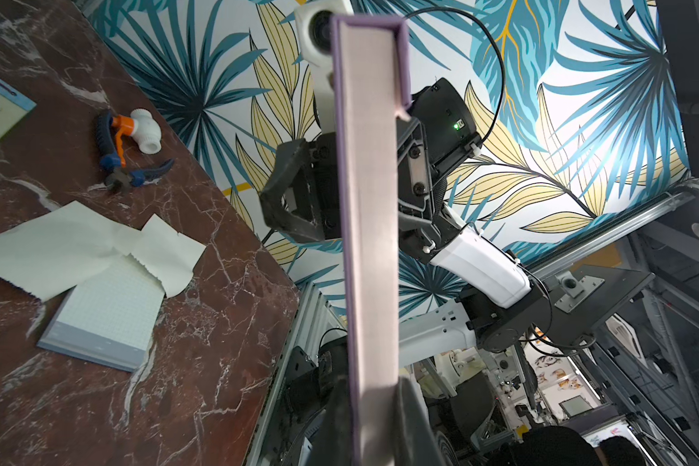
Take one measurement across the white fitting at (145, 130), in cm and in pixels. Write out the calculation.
Actual size ≈ 7.6 cm
Opposite edges: (144, 109), (147, 153)
Size in pixels = √((147 - 144)² + (153 - 109)²) = 44 px
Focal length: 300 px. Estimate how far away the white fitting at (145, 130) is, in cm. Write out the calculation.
Depth = focal length · actual size / size in pixels = 300 · 7.6 / 44 = 51.8 cm
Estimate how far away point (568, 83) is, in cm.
64.5
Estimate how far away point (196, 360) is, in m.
0.422
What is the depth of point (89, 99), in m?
0.479
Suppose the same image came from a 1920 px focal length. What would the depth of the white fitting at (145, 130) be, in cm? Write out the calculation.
Depth = focal length · actual size / size in pixels = 1920 · 7.6 / 44 = 331.6 cm
